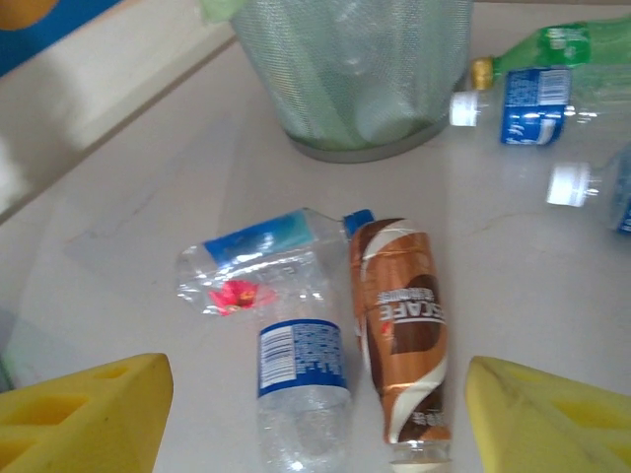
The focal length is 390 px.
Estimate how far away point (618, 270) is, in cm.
25.9
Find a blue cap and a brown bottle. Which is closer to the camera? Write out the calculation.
Blue cap: at (351, 219), depth ≈ 30.3 cm
Brown bottle: at (401, 329), depth ≈ 22.1 cm
Comparison: 22.1 < 30.3
Closer: brown bottle
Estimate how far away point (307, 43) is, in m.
0.30
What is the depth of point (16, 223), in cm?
52.9
